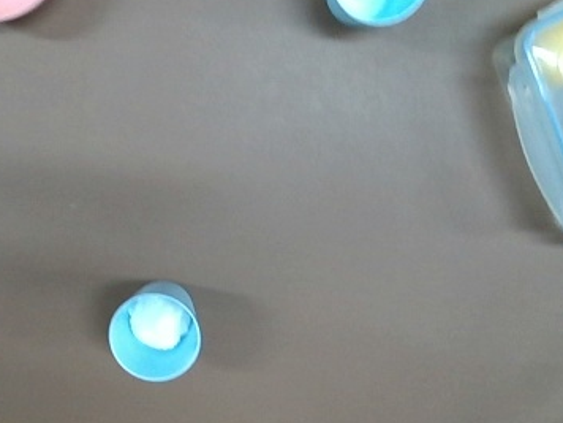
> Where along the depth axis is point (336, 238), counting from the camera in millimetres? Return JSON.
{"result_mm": 581}
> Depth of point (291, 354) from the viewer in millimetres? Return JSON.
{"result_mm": 595}
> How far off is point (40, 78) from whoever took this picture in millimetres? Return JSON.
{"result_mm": 535}
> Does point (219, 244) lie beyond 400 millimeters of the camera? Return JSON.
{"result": true}
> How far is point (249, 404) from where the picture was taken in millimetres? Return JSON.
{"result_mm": 600}
